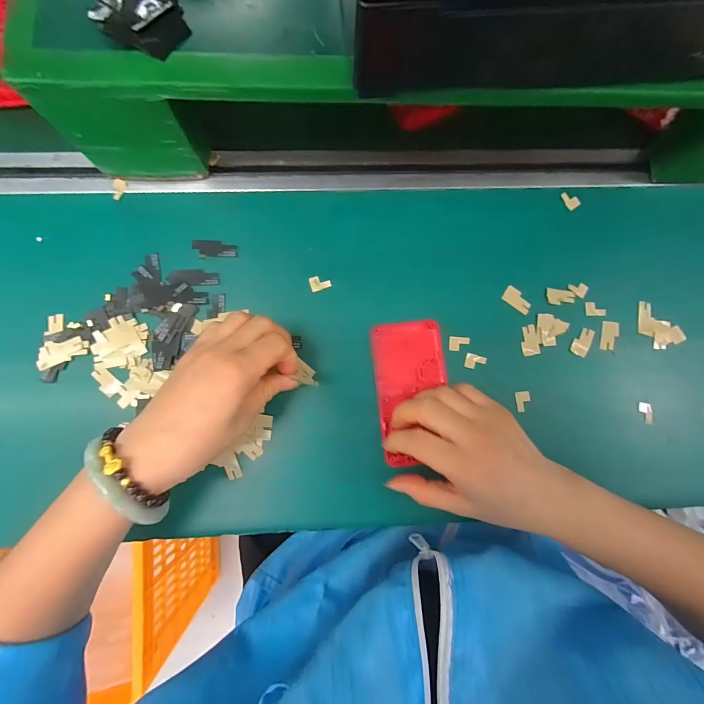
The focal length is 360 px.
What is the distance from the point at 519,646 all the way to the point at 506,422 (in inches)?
5.46

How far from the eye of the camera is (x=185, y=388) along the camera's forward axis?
0.222 metres

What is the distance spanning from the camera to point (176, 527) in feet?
0.988

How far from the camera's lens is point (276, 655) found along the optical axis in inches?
10.39

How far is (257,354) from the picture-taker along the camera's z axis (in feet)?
0.766

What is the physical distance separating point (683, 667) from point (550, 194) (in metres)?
0.355

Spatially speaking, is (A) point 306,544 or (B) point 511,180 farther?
(A) point 306,544

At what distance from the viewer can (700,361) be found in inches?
13.15

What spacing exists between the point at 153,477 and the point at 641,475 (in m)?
0.411

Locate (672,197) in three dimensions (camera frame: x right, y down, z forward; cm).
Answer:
(30.8, -14.9, 34.2)

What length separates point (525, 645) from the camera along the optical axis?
0.226m

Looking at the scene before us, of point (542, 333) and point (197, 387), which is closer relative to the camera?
point (197, 387)

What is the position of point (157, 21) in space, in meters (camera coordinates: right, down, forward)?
(-0.122, -0.208, 0.224)

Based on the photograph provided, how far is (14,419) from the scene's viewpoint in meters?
1.079

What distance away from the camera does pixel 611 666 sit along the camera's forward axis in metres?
0.201

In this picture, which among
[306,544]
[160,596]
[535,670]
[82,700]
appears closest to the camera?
[535,670]

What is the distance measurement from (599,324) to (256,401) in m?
0.315

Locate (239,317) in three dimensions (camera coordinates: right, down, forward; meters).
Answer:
(-0.082, -0.025, 0.257)

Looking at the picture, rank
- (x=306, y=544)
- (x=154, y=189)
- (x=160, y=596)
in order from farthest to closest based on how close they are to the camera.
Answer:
(x=160, y=596), (x=306, y=544), (x=154, y=189)

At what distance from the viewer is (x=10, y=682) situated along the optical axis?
0.626 feet

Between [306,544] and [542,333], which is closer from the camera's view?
[542,333]

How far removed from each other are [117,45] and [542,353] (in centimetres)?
39.2

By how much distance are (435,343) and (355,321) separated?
7.8cm
